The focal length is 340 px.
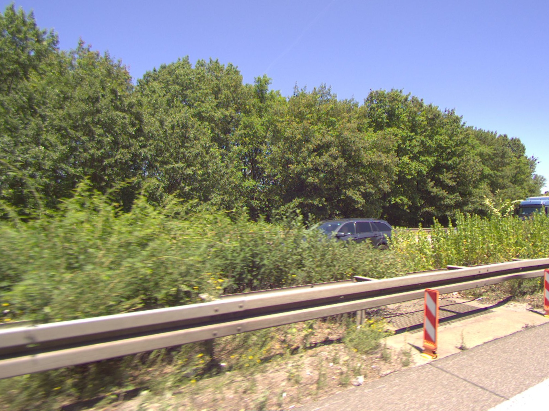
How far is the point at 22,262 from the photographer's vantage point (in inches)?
125

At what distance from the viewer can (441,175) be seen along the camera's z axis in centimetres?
4892

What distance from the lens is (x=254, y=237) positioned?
4.37 metres

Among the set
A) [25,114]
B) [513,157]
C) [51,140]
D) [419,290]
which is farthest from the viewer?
[513,157]

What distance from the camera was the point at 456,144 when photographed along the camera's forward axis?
50.1 m

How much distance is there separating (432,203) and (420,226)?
46.1 m

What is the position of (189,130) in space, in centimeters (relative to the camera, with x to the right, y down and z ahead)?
(-769, -657, 3067)

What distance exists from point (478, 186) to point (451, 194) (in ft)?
38.0

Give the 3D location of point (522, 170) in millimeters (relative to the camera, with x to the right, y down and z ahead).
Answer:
(54754, -7466, 74563)

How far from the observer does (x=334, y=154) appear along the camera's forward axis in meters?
44.0

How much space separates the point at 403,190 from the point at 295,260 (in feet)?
180

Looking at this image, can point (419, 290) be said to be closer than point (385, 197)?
Yes

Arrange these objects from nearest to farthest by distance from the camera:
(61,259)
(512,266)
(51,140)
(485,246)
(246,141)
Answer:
1. (61,259)
2. (512,266)
3. (485,246)
4. (51,140)
5. (246,141)

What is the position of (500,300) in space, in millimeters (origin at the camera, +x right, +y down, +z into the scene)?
(3883, 1562, 5786)

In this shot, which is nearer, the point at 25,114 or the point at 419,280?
the point at 419,280

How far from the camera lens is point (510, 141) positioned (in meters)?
77.3

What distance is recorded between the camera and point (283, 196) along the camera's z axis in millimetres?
42411

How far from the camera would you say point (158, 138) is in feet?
94.8

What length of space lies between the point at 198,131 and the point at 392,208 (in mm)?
31756

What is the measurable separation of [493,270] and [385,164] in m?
39.6

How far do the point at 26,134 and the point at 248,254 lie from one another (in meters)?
24.1

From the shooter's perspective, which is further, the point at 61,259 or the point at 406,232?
the point at 406,232

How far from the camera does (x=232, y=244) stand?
408 cm
